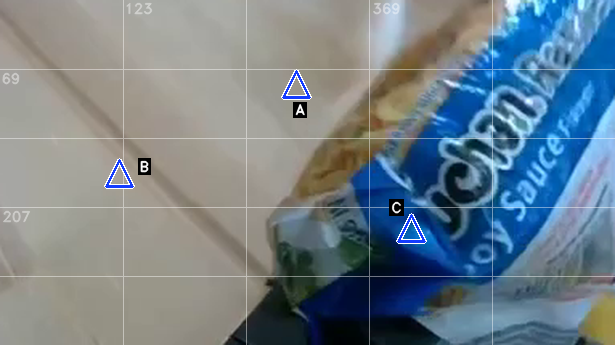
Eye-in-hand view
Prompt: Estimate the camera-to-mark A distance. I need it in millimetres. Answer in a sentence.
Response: Looking through the camera, mark A is about 246 mm away.

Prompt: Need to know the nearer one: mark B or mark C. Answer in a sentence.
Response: Depth-wise, of mark B and mark C, the nearer is mark C.

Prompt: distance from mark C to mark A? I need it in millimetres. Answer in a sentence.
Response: Going straight from mark C to mark A covers 173 mm.

